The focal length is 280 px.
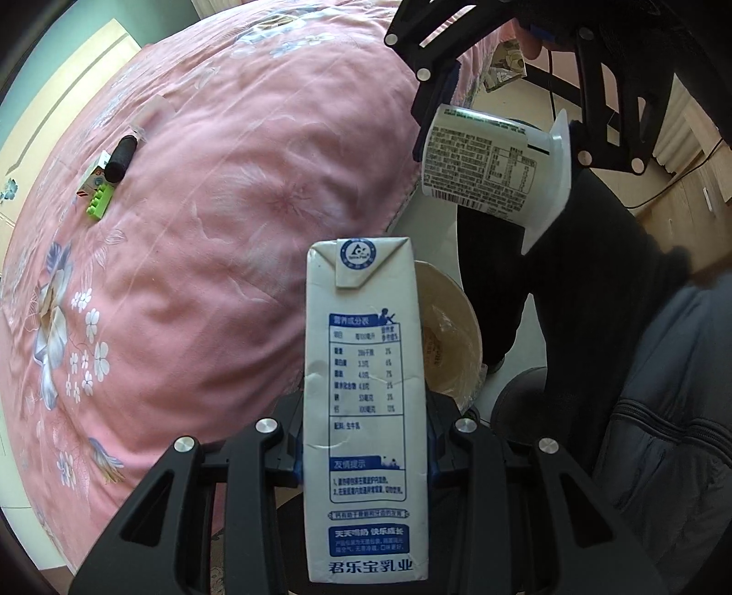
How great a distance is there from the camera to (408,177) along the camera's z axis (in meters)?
0.308

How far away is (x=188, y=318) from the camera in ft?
0.541

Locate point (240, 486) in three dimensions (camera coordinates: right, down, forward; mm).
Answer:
(-31, 44, 52)

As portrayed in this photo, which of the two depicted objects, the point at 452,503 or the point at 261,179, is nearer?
the point at 261,179

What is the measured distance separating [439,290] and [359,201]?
0.204m

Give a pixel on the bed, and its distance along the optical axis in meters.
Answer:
(238, 192), 0.177 meters

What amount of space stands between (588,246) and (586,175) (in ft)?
0.287

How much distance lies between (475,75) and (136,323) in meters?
0.608

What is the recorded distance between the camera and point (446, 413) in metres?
0.087

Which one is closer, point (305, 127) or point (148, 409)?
point (148, 409)

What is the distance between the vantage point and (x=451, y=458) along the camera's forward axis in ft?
0.228

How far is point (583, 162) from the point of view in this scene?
3.37 inches

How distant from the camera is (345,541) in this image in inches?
2.36

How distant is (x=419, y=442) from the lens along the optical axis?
7.3 centimetres

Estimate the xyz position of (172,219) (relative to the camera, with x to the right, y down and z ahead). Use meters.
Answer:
(-0.149, -0.063, 0.167)

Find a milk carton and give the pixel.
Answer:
(366, 412)

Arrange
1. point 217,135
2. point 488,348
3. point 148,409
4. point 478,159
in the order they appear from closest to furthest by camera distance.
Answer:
point 478,159, point 148,409, point 217,135, point 488,348

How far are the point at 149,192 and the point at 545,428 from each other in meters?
0.433

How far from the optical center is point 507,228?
1.017 ft
